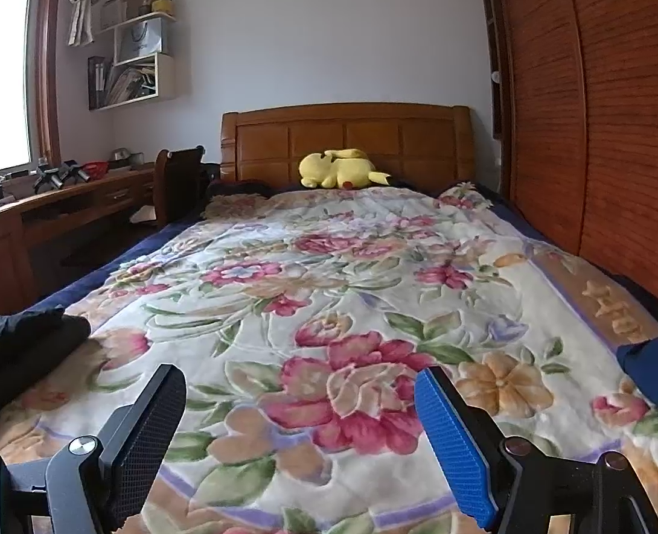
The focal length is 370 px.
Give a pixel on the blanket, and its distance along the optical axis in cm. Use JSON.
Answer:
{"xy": [334, 297], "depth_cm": 76.4}

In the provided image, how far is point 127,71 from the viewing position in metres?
1.734

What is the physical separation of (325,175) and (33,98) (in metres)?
1.637

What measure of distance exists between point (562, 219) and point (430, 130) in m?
1.015

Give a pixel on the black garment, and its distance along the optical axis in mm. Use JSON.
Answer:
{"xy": [12, 352], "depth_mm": 414}

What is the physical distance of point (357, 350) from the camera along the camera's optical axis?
0.580 meters

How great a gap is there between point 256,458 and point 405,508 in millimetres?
167

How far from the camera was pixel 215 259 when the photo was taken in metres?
1.035

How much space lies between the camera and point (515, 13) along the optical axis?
4.032 ft

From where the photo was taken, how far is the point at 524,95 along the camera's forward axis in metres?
1.335

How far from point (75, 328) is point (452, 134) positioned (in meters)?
1.958

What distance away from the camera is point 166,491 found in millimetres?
293

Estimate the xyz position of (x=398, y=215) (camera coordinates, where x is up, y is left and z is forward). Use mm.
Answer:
(212, -288, 1505)

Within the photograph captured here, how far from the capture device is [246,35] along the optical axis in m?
1.812

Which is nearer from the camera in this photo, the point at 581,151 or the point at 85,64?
the point at 581,151

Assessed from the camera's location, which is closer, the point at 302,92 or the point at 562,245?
the point at 562,245

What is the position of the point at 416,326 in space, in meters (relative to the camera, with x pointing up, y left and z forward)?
(-0.105, -0.155, 0.641)

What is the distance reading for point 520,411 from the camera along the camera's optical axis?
1.335ft

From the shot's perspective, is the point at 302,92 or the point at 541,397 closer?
the point at 541,397
